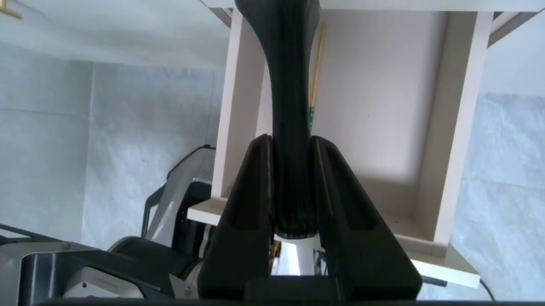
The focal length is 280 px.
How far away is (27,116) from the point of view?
93.1 centimetres

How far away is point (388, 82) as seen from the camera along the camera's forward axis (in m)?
0.49

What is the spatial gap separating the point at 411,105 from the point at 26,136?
118.8cm

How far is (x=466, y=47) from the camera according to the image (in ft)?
1.17

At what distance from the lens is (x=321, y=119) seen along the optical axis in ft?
1.72

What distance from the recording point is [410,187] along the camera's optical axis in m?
0.49

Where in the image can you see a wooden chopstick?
(317, 59)

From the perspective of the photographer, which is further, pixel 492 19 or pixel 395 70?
pixel 395 70

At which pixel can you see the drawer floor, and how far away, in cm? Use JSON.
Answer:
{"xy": [384, 127], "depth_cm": 49.6}

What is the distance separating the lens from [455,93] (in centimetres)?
37.6

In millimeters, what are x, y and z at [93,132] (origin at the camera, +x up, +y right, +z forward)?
(87, -725, 1136)

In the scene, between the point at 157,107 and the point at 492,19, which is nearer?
the point at 492,19

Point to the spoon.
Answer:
[288,93]

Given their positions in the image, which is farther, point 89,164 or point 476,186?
point 89,164

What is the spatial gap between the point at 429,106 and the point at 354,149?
144mm

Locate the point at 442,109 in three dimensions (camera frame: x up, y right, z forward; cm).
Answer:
(6.7, 26.3, 41.9)

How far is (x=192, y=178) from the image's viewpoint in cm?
77.0

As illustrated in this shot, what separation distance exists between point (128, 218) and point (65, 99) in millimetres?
529

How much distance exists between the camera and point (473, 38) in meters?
0.34

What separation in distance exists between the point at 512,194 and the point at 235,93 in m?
0.80
